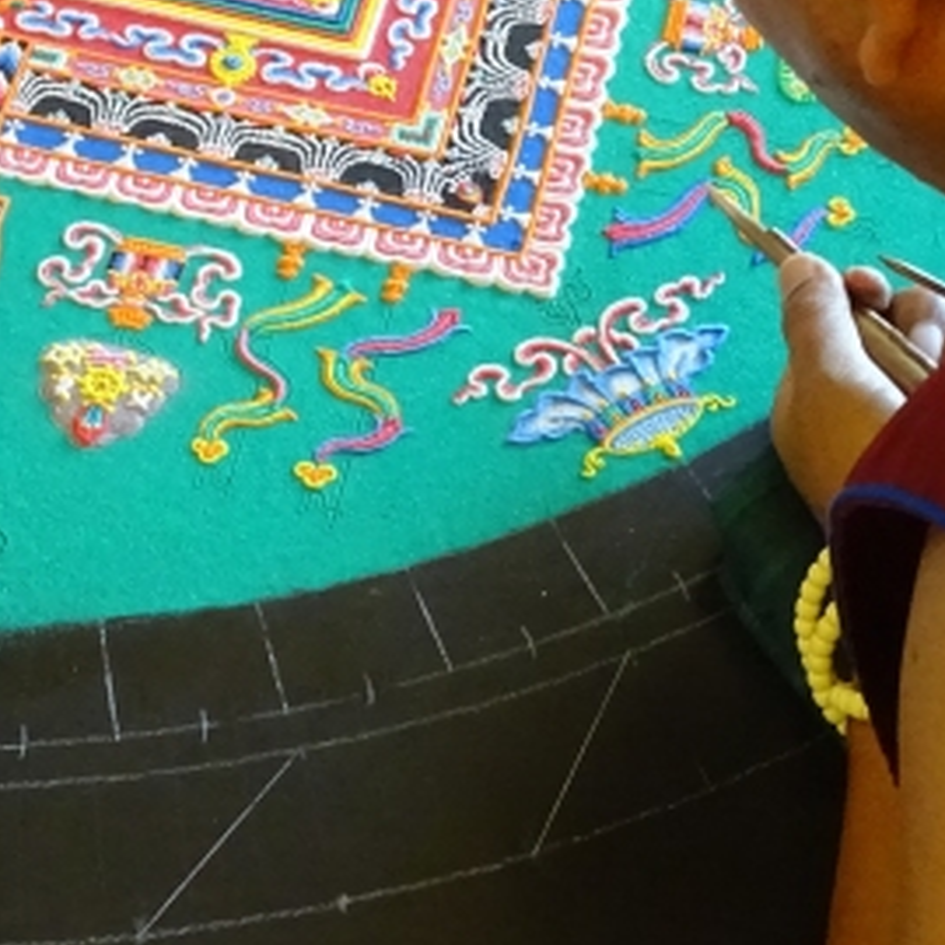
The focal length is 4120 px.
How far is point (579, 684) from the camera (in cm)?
128.5
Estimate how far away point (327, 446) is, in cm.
134.5
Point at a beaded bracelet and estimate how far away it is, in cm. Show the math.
Pixel: (824, 645)
Edge pixels: (817, 554), (838, 729)
Span in the image = sqrt((838 - 817)^2 + (729 - 554)^2) = 176 px
Physical span ≈ 5.4 cm
Depth = focal length * physical span / span in the image = 4120 * 5.4 / 176 = 126.4 cm
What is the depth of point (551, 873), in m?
1.241
